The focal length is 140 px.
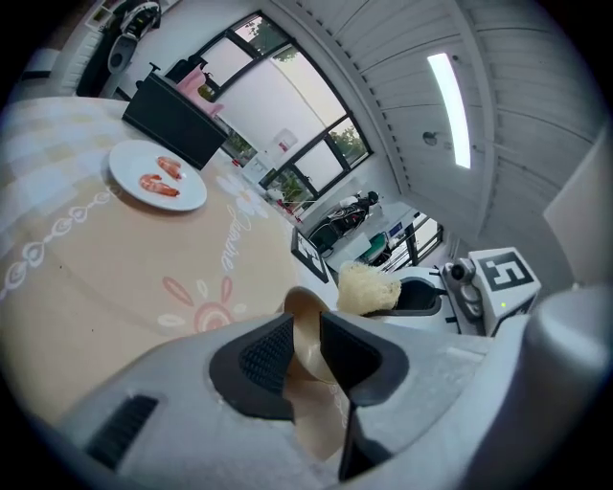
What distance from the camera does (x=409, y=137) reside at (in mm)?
1886

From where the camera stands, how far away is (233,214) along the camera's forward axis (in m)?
0.265

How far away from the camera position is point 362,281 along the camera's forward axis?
0.121 m

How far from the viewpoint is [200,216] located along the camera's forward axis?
18.3 centimetres

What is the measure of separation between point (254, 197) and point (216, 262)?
32.8cm

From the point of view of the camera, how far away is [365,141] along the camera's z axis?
8.406 ft

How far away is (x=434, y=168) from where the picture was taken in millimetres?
1909

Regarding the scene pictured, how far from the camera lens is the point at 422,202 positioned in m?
2.710

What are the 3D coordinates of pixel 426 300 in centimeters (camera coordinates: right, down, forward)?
(14.5, 7.1, 13.8)

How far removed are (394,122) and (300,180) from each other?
208.3cm

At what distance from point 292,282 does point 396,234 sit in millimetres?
4596

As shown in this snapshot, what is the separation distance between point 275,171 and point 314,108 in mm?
1374

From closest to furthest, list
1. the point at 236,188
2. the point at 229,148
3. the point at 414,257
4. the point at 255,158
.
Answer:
1. the point at 236,188
2. the point at 255,158
3. the point at 229,148
4. the point at 414,257

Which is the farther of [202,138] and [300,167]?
[300,167]

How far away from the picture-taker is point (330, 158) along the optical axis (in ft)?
8.639

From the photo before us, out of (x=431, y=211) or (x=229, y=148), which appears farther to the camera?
(x=431, y=211)

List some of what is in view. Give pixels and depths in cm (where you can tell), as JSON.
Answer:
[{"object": "scrubber", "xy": [367, 288], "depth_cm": 11.8}, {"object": "bowl", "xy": [308, 355]}]

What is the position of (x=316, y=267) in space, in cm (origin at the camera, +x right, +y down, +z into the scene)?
(3.1, 8.3, 44.6)
